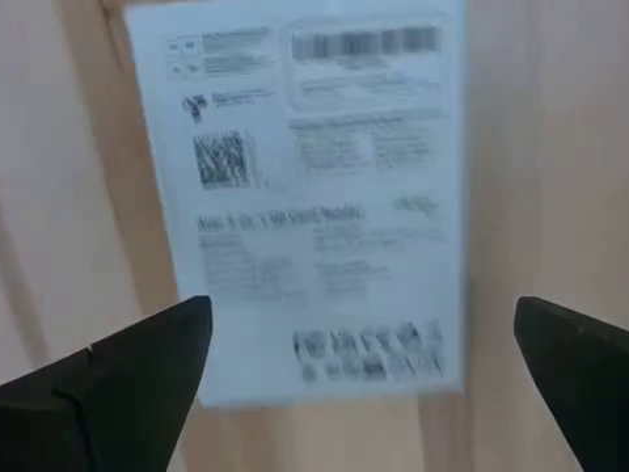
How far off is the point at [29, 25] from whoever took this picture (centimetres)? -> 12.6 cm
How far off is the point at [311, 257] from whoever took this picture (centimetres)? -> 13.3 cm
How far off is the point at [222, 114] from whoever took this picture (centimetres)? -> 12.1 cm
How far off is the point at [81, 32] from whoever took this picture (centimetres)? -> 12.6 cm
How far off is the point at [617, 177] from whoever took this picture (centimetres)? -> 13.4 cm
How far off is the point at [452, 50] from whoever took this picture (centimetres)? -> 11.3 cm
